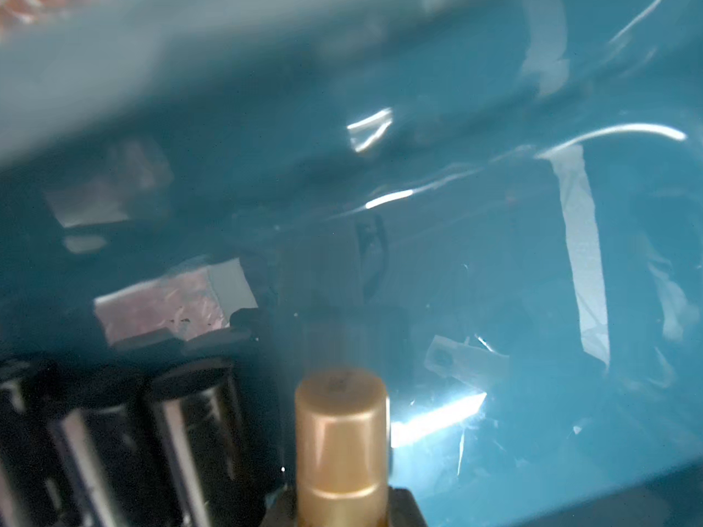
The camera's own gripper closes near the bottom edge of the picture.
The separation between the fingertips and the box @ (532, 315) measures 6.7 cm.
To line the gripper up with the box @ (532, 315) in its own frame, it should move 4.8 cm to the right and 4.3 cm up.
